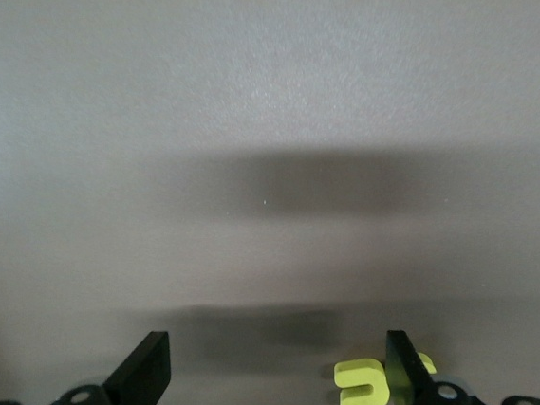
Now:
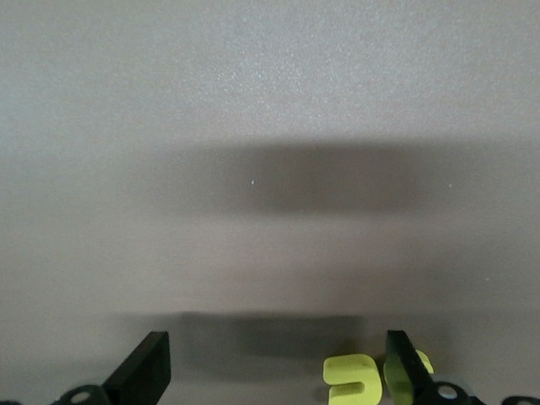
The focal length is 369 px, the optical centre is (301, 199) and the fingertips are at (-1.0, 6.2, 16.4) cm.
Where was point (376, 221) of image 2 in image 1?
[375, 222]
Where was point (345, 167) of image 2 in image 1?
[347, 174]
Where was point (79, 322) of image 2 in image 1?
[87, 321]
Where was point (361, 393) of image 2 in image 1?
[370, 394]
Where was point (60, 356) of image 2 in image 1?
[68, 353]
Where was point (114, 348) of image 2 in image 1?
[123, 344]
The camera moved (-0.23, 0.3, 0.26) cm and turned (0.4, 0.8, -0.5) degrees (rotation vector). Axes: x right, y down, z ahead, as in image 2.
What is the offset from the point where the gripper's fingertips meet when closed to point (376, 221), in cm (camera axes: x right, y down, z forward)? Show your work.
Same point in image 1: (375, 222)
Lens distortion: small
With the camera's turn undone = (375, 222) rotated by (-0.4, -0.8, 0.5) degrees = (369, 225)
Shift in x = 369 - 376 = -7 px, too small to triangulate
Depth by eye ~ 14.9 cm
Right of the camera = (x - centre x) * depth / focal length = (376 - 301) * 14.9 / 369 = 3.0 cm
Down from the camera = (y - centre y) * depth / focal length = (221 - 199) * 14.9 / 369 = 0.9 cm
From the fingertips = (right, down, depth) - fingertips = (3.0, 0.9, 14.9) - (-1.0, 6.2, 16.4) = (4.0, -5.3, -1.5) cm
Would closing now pinch that exact spot? no
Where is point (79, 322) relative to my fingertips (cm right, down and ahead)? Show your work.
Same point in image 1: (87, 321)
Lens distortion: small
With the camera's turn undone = (87, 321) rotated by (-0.4, -0.8, 0.5) degrees = (78, 323)
Shift in x = 78 - 79 = -1 px, too small to triangulate
Depth by eye ~ 16.9 cm
Right of the camera = (x - centre x) * depth / focal length = (79 - 301) * 16.9 / 369 = -10.2 cm
Down from the camera = (y - centre y) * depth / focal length = (322 - 199) * 16.9 / 369 = 5.6 cm
From the fingertips = (right, down, depth) - fingertips = (-10.2, 5.6, 16.9) - (-1.0, 6.2, 16.4) = (-9.2, -0.6, 0.5) cm
Would closing now pinch that exact spot? no
